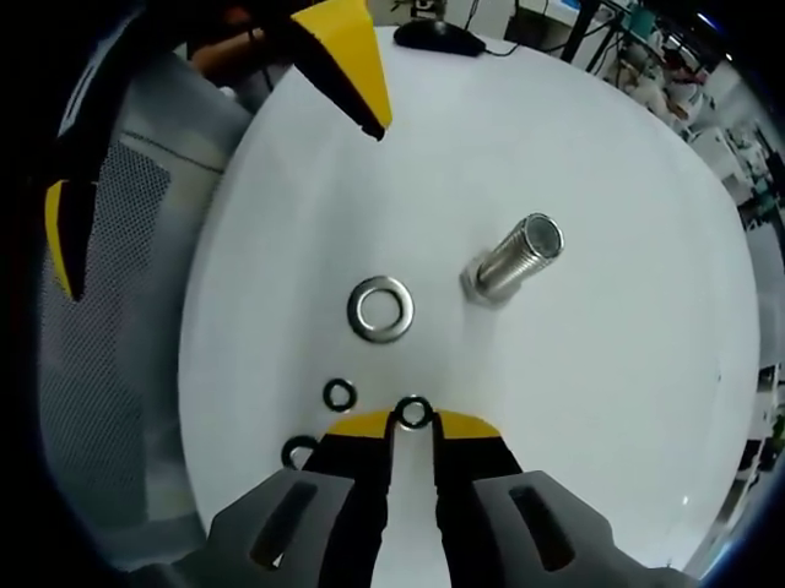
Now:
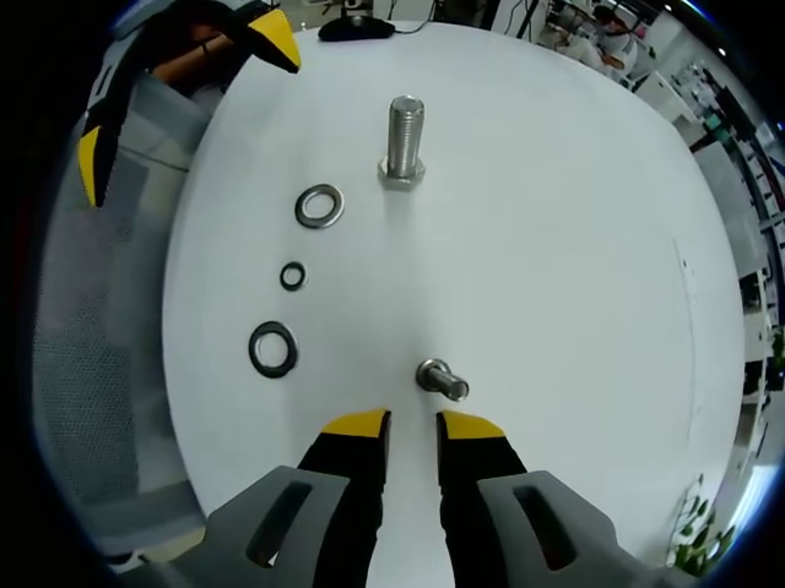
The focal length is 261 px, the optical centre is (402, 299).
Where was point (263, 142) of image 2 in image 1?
[310, 183]
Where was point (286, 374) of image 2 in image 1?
hidden
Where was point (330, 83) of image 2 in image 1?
[404, 110]
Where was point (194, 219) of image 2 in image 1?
[217, 273]
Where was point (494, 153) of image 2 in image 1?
[590, 260]
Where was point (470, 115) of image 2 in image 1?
[570, 197]
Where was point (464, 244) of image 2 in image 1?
[538, 386]
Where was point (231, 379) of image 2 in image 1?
[259, 473]
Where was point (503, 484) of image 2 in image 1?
on the gripper
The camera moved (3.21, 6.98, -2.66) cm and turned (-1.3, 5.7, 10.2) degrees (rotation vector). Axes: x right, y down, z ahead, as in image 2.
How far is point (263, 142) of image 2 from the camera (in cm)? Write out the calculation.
In image 1: (310, 183)
Lens distortion: too large to triangulate
Depth by eye ~ 17.5 cm
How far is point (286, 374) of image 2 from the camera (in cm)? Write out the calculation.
In image 1: hidden, so can't triangulate
Depth by eye ~ 14.2 cm
